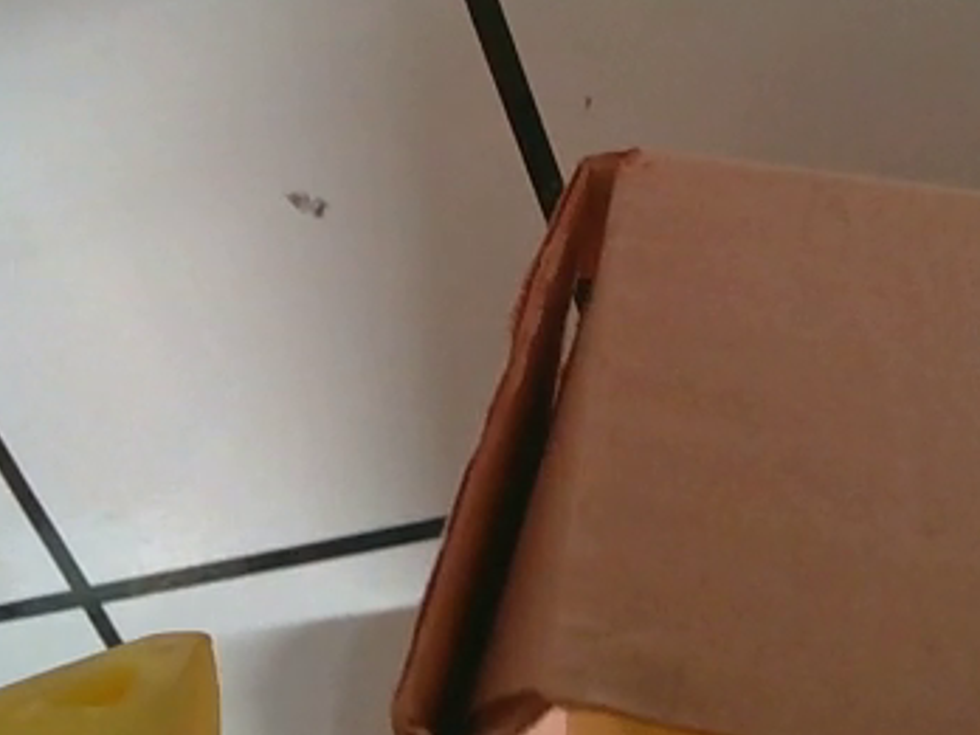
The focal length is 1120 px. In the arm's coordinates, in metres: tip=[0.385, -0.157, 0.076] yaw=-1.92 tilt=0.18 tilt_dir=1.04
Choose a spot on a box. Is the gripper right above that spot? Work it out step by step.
Box: at (888, 451)
Going straight down, the gripper lands at: (475, 330)
Offset right in the picture ≈ 0.032 m
Offset up in the picture ≈ 0.033 m (as if seen from straight overhead; perspective puts the point's pixel below the landing spot)
Picture right, in the arm's axes = (cos(yaw), sin(yaw)) = (cos(-1.92), sin(-1.92)) = (-0.342, -0.940)
Picture up, in the arm's axes = (-sin(yaw), cos(yaw)) = (0.940, -0.342)
Move = offset right × picture right + offset up × picture up = 0.032 × (-0.342, -0.940) + 0.033 × (0.940, -0.342) = (0.020, -0.041) m
Target = tip + move = (0.385, -0.157) + (0.020, -0.041) = (0.405, -0.198) m
Distance to move = √(0.020² + (-0.041)²) = 0.046 m
Lined up (within 0.02 m)? 0.046 ≥ 0.02, so no
